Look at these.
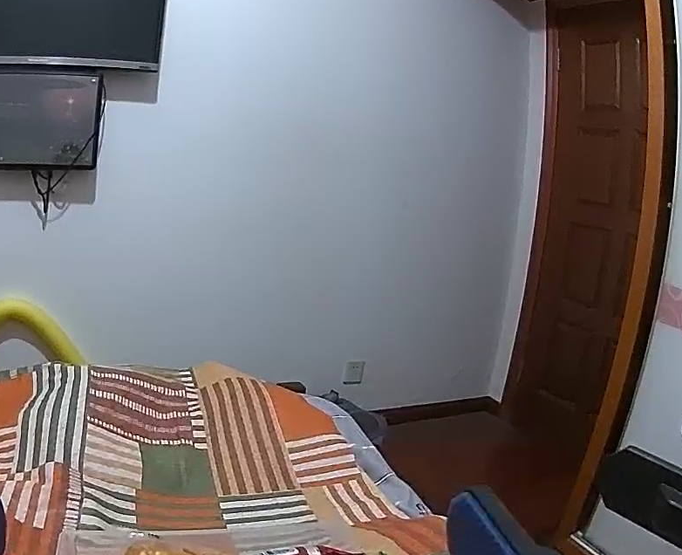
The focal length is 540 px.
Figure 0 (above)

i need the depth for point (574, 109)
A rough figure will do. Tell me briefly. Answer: The range from the camera to point (574, 109) is 2.2 metres.
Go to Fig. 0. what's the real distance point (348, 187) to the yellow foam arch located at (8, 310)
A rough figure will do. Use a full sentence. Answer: A straight line from point (348, 187) to the yellow foam arch located at (8, 310) would be 1.2 metres long.
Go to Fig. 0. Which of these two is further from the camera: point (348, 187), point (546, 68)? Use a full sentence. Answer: Of the pair point (348, 187) and point (546, 68), the one farther out is point (546, 68).
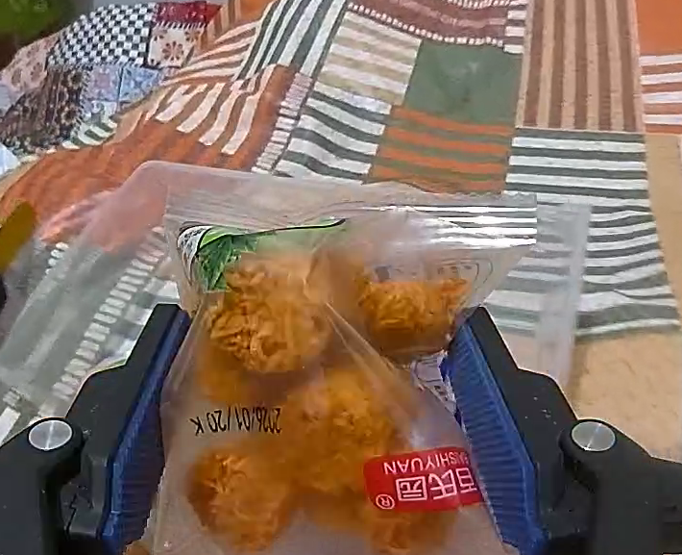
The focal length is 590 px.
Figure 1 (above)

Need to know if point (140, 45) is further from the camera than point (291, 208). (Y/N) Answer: Y
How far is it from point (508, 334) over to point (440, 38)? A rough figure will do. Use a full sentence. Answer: The segment joining point (508, 334) and point (440, 38) has a length of 0.4 metres.
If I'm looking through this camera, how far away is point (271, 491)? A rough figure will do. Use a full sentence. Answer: The estimated depth of point (271, 491) from the camera is 0.1 metres.
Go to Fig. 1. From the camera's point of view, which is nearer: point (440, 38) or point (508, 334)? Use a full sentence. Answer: Out of point (440, 38) and point (508, 334), closest to the camera is point (508, 334).
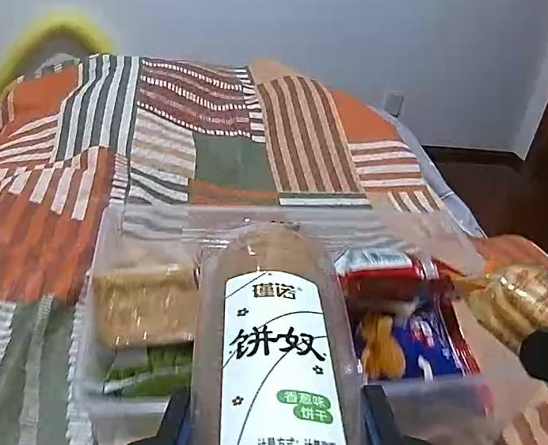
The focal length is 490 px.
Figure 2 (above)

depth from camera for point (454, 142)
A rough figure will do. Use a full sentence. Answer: As far as I can tell, point (454, 142) is 2.2 metres from the camera.
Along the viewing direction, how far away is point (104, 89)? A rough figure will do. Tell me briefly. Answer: Looking through the camera, point (104, 89) is about 0.6 metres away.
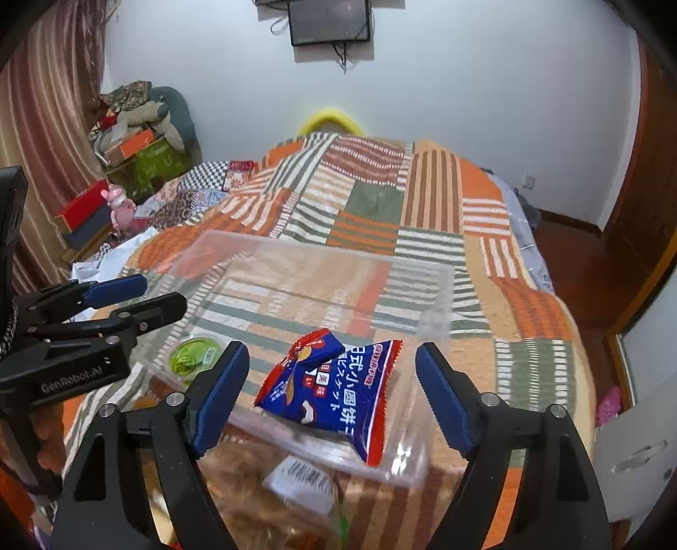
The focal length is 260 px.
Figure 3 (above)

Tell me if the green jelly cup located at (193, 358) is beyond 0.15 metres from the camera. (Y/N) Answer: Y
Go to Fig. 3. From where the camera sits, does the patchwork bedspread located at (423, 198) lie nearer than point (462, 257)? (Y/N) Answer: N
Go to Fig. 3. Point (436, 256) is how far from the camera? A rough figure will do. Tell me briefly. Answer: Point (436, 256) is at a depth of 0.4 metres.
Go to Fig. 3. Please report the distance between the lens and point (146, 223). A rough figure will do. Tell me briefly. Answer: Looking through the camera, point (146, 223) is about 0.8 metres away.
